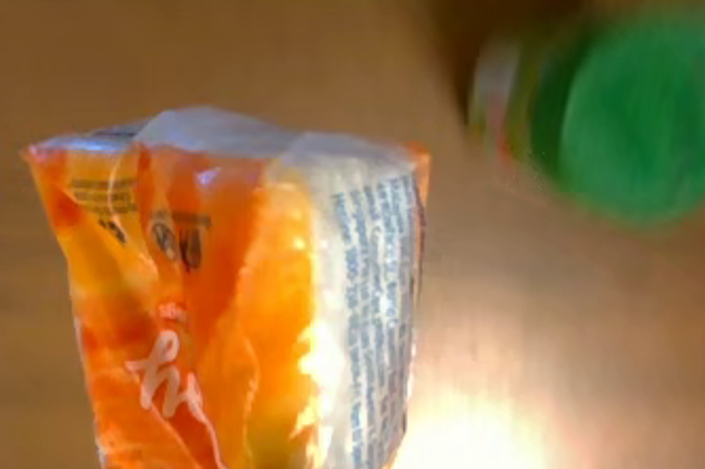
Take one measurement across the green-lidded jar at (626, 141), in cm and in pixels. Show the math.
True span ≈ 6.6 cm
Edge pixels: (601, 20), (644, 223)
Apparent span = sqrt((644 - 601)^2 + (223 - 20)^2) = 208 px
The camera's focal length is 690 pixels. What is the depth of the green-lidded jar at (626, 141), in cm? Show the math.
Depth = focal length * true span / apparent span = 690 * 6.6 / 208 = 21.9 cm
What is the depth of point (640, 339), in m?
0.341
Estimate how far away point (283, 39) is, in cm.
27.6
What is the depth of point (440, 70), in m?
0.286
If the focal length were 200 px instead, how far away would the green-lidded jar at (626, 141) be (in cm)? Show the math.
Depth = focal length * true span / apparent span = 200 * 6.6 / 208 = 6.3 cm
